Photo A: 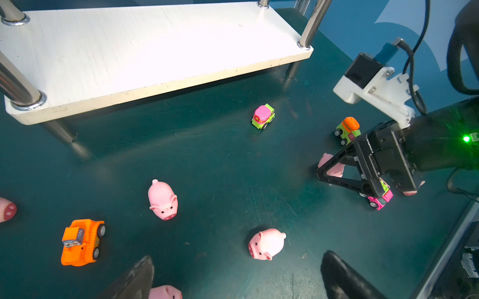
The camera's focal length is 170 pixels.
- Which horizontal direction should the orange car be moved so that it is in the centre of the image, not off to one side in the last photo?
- right
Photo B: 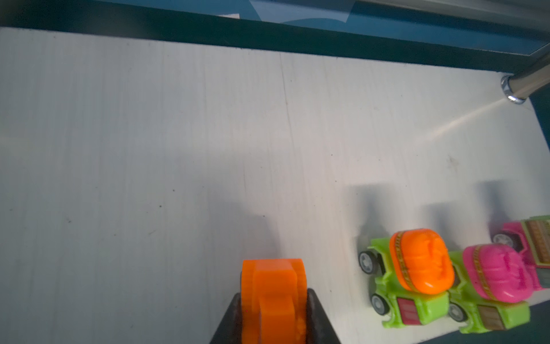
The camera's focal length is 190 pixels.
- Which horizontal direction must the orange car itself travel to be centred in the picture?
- left
